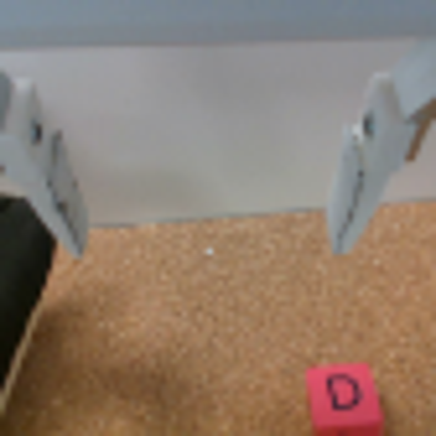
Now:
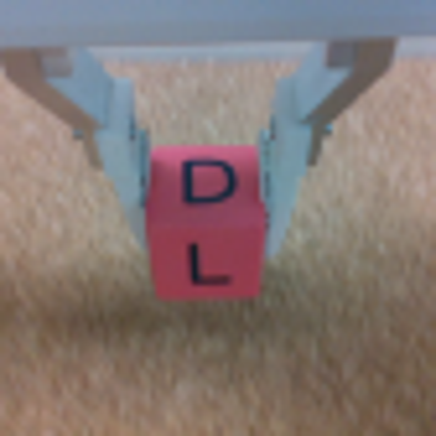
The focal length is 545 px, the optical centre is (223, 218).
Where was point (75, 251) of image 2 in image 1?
[243, 374]
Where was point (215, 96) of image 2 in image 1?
[319, 244]
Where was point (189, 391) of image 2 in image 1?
out of view
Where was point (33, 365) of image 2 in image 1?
out of view
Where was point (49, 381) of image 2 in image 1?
out of view
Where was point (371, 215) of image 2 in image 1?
out of view
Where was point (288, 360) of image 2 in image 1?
out of view
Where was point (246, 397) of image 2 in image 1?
out of view
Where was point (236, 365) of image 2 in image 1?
out of view
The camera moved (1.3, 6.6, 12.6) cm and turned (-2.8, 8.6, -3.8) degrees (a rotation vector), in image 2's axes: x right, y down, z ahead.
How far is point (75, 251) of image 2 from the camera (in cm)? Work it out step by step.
In image 1: (243, 374)
Lens distortion: small
With the camera's turn undone = (243, 374) rotated by (2.8, -8.6, 3.8) degrees = (152, 345)
Shift in y = 345 − 251 = 94 px
Pixels from centre = 345 − 218 = 127 px
Depth = (focal length × move down − pixels from centre × move ahead) ÷ shift = (545 × 6.6 − 127 × 12.6) ÷ 94 = (3597 − 1600.2) ÷ 94 = 1996.8 ÷ 94 = 21.2 cm
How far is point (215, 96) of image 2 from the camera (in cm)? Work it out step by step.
In image 1: (319, 244)
Lens distortion: small
With the camera's turn undone = (319, 244) rotated by (2.8, -8.6, 3.8) degrees = (235, 221)
Shift in y = 221 − 96 = 125 px
Pixels from centre = 221 − 218 = 3 px
Depth = (focal length × move down − pixels from centre × move ahead) ÷ shift = (545 × 6.6 − 3 × 12.6) ÷ 125 = (3597 − 37.8) ÷ 125 = 3559.2 ÷ 125 = 28.5 cm
